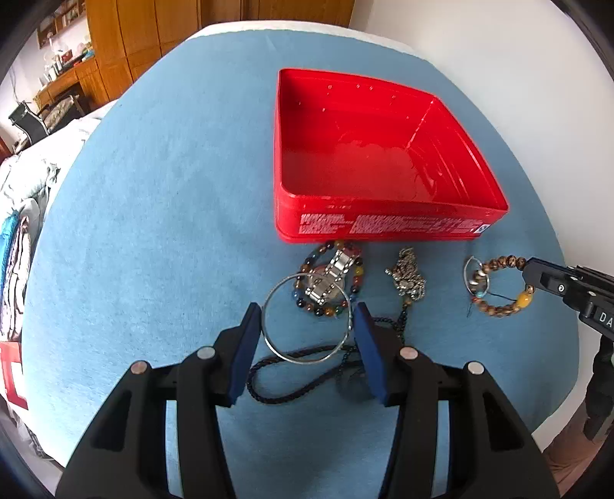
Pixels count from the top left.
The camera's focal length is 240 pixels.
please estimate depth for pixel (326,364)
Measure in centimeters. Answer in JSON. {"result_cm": 16.8}
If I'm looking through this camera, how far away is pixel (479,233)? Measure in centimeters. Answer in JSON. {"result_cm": 22.4}
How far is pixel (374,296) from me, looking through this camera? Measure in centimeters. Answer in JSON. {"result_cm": 19.7}
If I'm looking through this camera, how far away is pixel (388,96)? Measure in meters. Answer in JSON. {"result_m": 0.281}
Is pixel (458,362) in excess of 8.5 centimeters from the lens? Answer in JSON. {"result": true}
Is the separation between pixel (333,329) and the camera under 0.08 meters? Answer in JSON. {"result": false}
